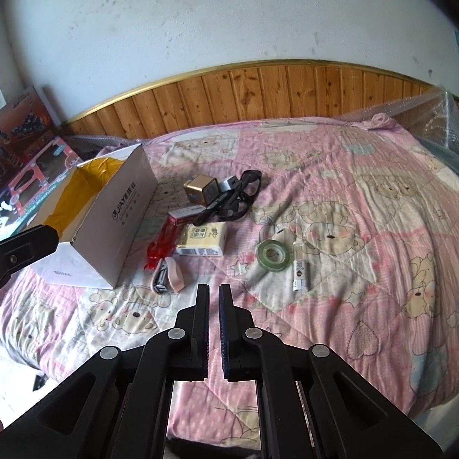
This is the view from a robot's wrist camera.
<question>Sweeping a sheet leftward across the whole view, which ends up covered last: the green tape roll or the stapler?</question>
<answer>The stapler</answer>
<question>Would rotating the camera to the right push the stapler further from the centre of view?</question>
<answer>Yes</answer>
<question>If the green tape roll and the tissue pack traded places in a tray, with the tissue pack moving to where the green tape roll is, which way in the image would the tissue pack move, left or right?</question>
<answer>Right</answer>
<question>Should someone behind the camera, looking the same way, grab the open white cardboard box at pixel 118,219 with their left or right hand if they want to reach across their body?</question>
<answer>Right</answer>
